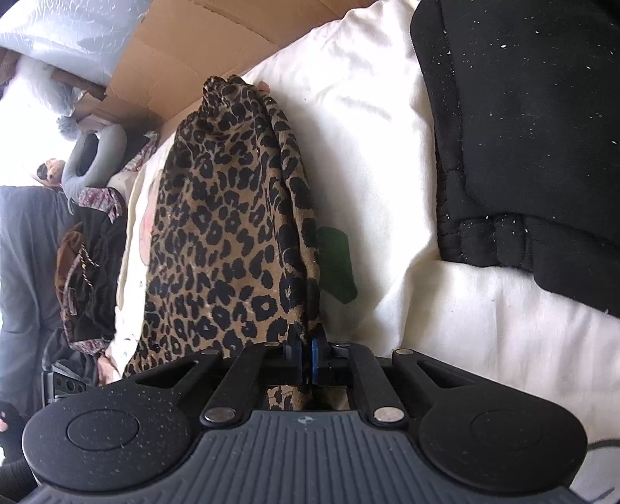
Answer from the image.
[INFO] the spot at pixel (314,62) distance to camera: 23.5 cm
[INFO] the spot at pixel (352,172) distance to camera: 18.4 cm
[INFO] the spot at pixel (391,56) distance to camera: 17.1 cm
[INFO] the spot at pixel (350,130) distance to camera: 19.2 cm
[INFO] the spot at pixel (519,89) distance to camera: 8.8 cm
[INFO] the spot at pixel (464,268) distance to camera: 12.7 cm
